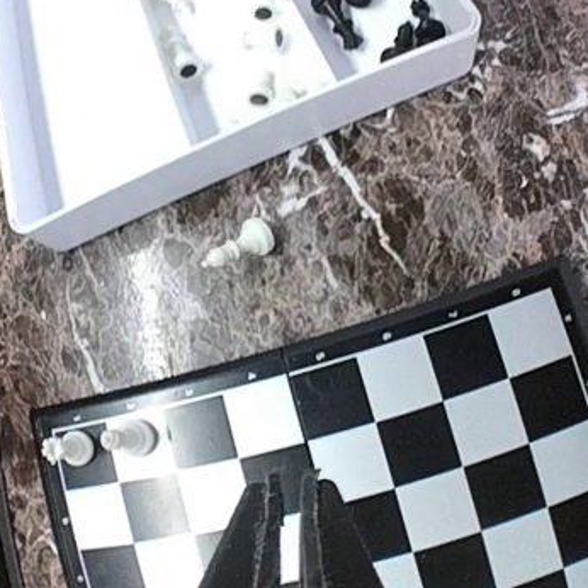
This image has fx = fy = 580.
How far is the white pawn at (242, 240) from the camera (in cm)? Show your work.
Real size ≈ 3.3 cm
Edges: (214, 248), (273, 232)
Size in the image = √((273 - 214)² + (248 - 232)²) = 61 px
Distance = focal length × real size / size in the image = 580 × 3.3 / 61 = 31.4 cm
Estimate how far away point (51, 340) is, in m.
0.304
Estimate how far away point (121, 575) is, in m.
0.239
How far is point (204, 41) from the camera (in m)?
0.344
